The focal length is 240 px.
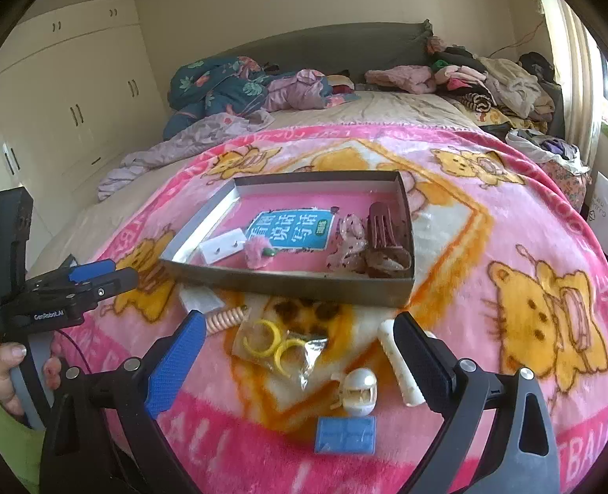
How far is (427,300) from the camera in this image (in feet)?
0.71

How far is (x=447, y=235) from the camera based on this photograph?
27.3cm

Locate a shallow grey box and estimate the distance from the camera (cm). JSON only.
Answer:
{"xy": [285, 283], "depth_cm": 22.9}

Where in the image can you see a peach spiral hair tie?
(225, 318)

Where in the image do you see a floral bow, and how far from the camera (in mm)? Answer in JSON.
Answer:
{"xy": [347, 246], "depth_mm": 246}

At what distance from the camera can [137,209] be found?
1.754 ft

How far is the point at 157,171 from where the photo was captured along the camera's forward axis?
86.8 cm

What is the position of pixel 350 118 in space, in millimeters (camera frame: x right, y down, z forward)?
(184, -505, 849)

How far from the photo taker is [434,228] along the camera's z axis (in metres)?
0.29

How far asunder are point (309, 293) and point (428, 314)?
0.12 meters

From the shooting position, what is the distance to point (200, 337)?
10.4 centimetres

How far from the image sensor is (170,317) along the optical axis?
0.26m

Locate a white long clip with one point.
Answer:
(400, 363)

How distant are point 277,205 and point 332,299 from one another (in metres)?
0.21

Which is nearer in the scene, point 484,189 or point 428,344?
point 428,344

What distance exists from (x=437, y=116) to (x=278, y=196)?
0.79m

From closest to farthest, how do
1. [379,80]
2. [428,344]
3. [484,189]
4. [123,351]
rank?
[428,344] < [123,351] < [484,189] < [379,80]

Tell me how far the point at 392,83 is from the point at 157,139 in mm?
2509

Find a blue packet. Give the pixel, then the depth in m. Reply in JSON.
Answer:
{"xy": [344, 434], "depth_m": 0.131}

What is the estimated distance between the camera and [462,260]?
0.24m

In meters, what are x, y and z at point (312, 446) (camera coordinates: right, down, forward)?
(0.008, 0.157, 0.143)

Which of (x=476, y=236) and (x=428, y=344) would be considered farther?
(x=476, y=236)
